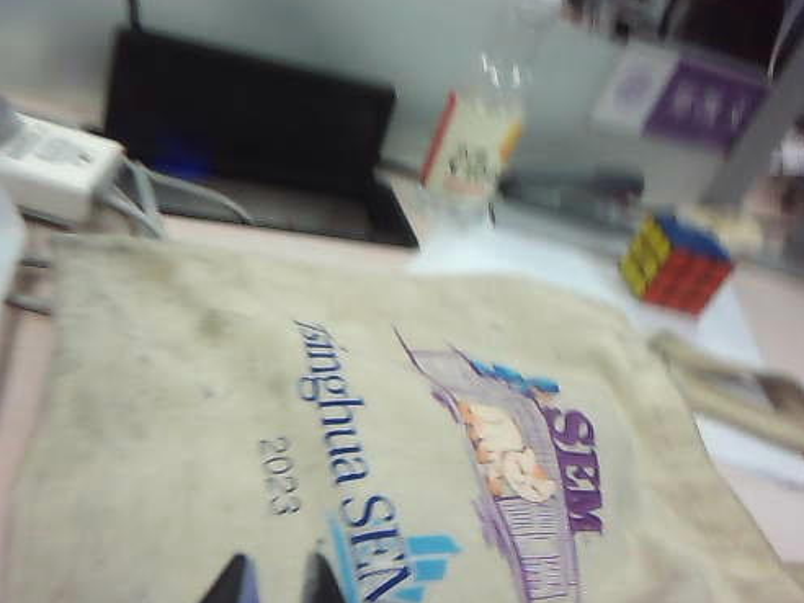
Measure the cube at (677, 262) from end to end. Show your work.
Actual size ≈ 7.1 cm
Opposite edges: (655, 302), (697, 228)
Size in pixels = √((697 - 655)² + (302 - 228)²) = 85 px
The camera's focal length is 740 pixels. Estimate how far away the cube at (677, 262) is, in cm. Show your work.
Distance = focal length · actual size / size in pixels = 740 · 7.1 / 85 = 61.8 cm
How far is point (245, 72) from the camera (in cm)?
58.4
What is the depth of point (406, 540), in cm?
30.8
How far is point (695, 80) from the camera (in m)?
0.70
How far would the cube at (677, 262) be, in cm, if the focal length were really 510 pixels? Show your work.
Distance = focal length · actual size / size in pixels = 510 · 7.1 / 85 = 42.6 cm
